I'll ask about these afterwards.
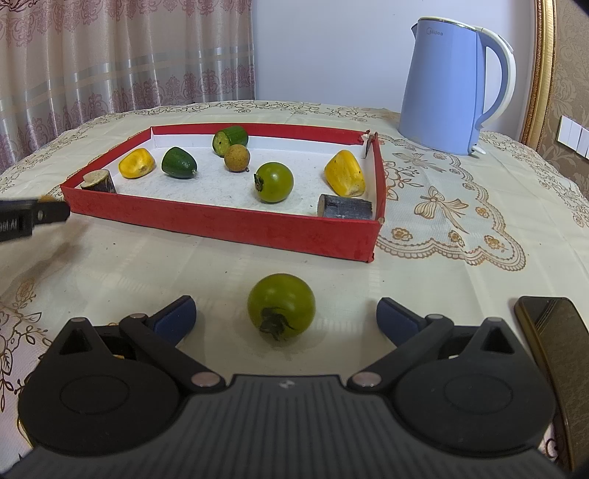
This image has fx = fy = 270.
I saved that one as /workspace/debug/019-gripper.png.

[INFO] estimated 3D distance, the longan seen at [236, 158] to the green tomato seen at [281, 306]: 7.6 inches
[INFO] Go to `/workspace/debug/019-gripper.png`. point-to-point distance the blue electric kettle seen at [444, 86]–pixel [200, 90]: 42.9 inches
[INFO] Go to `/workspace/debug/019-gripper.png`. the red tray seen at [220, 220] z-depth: 7.4 inches
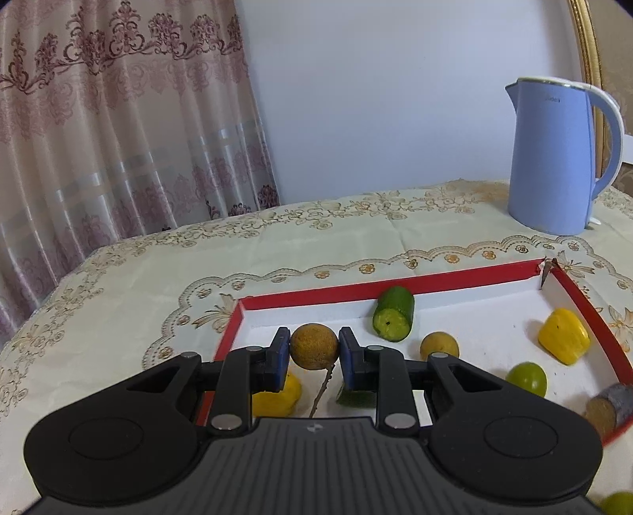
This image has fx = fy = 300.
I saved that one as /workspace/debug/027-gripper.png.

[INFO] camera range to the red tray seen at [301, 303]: 10.6 inches
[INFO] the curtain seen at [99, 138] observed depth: 25.3 inches
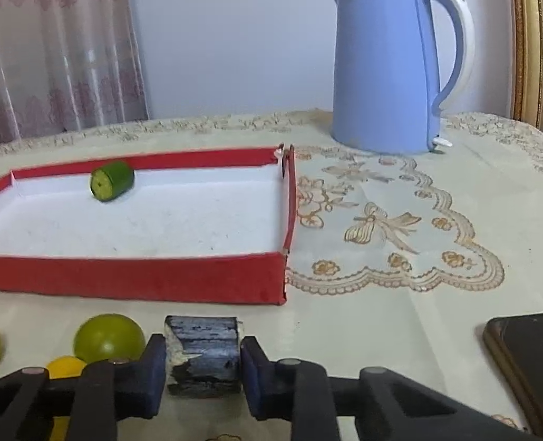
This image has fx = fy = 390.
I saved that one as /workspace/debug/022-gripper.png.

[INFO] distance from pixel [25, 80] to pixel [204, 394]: 46.0 inches
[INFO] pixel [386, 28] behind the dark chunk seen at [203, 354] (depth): 10.8 inches
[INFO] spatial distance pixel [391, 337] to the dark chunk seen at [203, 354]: 4.1 inches
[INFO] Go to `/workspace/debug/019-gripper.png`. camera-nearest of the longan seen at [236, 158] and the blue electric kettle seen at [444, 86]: the longan
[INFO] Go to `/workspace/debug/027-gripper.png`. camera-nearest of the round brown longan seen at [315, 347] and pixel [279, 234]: the round brown longan seen at [315, 347]
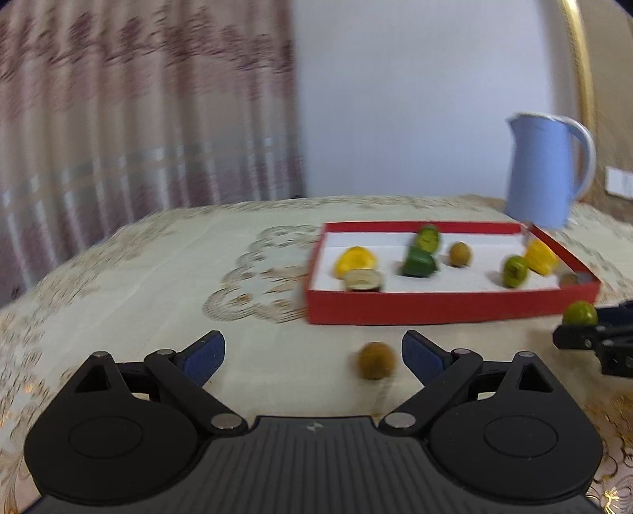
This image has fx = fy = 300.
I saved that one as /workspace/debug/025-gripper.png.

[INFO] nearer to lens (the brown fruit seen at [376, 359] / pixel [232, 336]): the brown fruit seen at [376, 359]
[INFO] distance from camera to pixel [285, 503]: 1.5 inches
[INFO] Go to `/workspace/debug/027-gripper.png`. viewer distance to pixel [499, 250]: 12.8 inches
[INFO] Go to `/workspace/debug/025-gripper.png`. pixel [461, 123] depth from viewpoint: 41.5 inches
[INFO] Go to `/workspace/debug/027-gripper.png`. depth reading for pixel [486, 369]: 7.6 inches
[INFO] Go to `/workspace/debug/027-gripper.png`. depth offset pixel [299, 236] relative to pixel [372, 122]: -23.0 inches
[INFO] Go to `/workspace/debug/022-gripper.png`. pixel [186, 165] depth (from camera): 15.0 inches
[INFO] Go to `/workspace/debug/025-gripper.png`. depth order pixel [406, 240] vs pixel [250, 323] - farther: pixel [406, 240]
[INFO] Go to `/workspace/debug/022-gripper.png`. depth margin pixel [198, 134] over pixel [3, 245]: 11.4 inches
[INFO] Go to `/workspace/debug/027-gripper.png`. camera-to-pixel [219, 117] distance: 40.5 inches
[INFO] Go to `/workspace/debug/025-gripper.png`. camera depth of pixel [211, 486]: 1.5 inches
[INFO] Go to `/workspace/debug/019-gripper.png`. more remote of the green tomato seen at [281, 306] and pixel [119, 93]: pixel [119, 93]
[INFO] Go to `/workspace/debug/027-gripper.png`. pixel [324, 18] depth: 33.1 inches
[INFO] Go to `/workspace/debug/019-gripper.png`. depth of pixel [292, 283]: 5.2 inches
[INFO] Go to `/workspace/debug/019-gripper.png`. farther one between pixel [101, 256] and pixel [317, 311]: pixel [101, 256]
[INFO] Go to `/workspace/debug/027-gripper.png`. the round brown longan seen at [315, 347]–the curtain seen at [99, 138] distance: 35.6 inches
